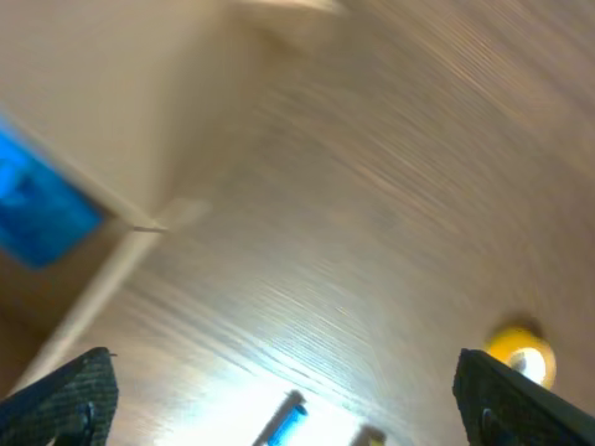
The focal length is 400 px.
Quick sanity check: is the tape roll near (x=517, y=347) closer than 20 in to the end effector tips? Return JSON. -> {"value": true}
